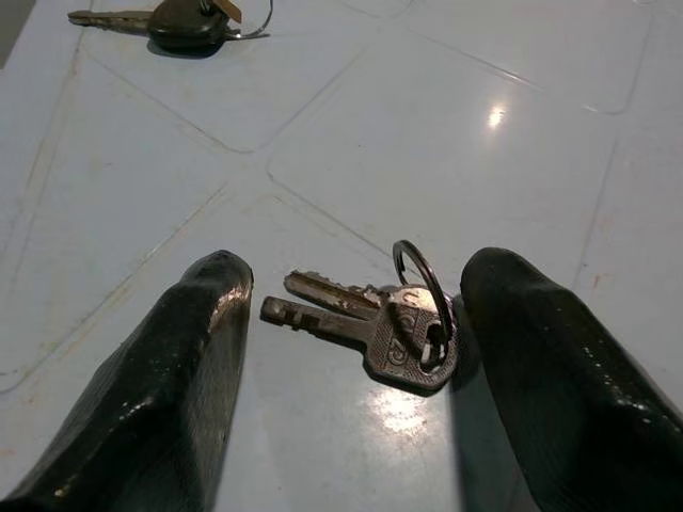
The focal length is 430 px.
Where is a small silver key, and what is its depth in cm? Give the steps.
Location: (392, 322)
Opposite edges: (289, 274), (455, 362)
Size in pixels = √((455 − 289)² + (362 − 274)²) = 188 px
Physical size ≈ 4.8 cm
Distance = focal length × physical size / size in pixels = 430 × 4.8 / 188 = 11.0 cm
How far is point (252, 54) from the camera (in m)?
0.183
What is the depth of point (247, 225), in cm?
12.8
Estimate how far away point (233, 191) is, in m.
0.136
